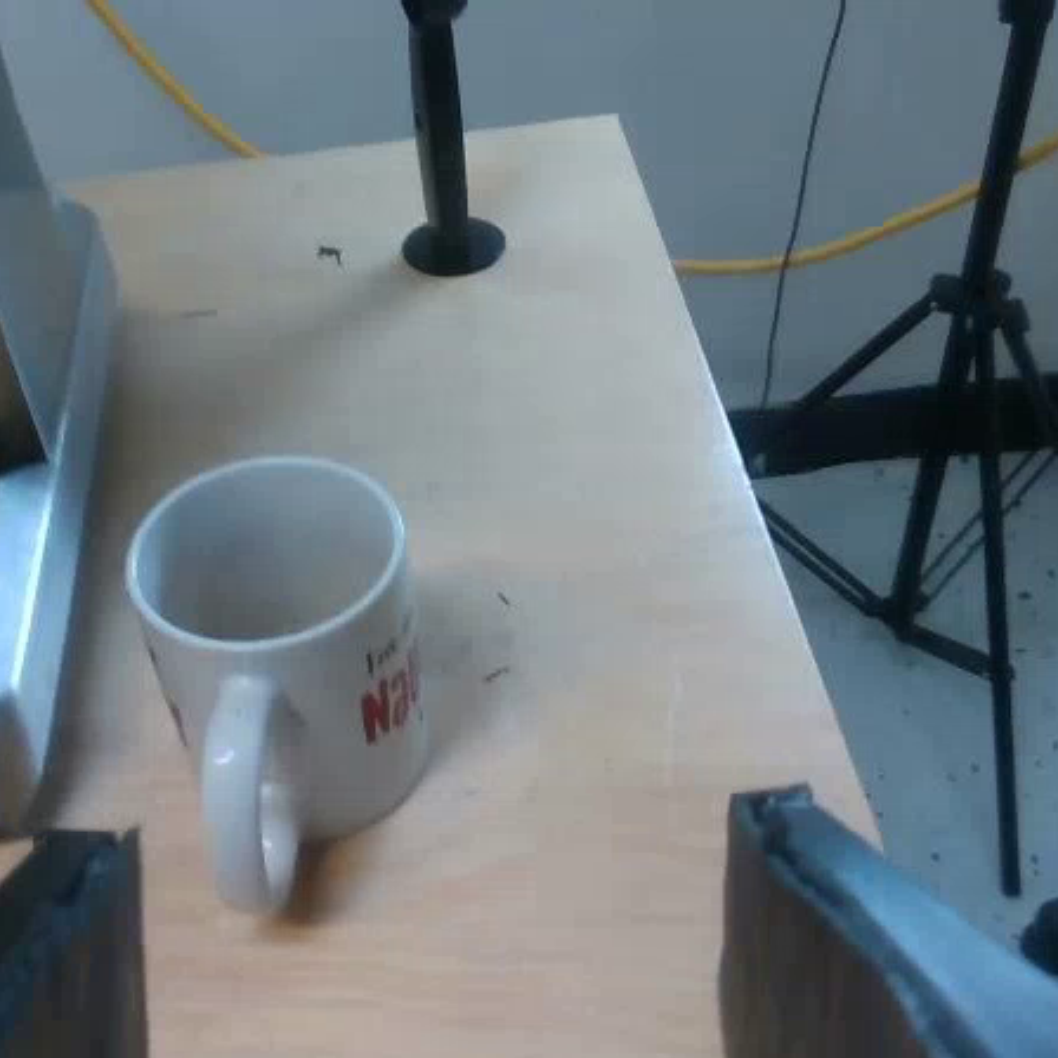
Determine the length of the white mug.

12.2 cm, roughly.

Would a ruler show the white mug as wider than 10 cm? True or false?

False

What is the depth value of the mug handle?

The depth is 38.6 cm.

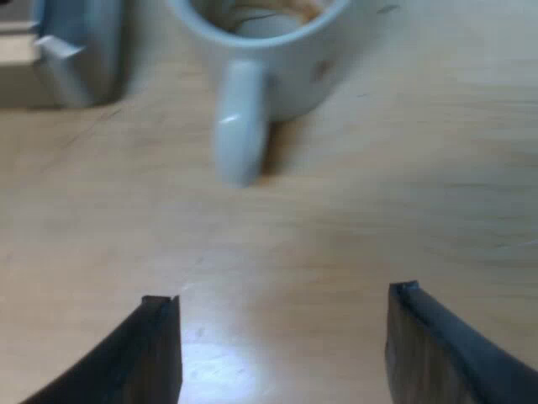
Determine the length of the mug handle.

5.6 cm, roughly.

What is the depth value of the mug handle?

The depth is 21.1 cm.

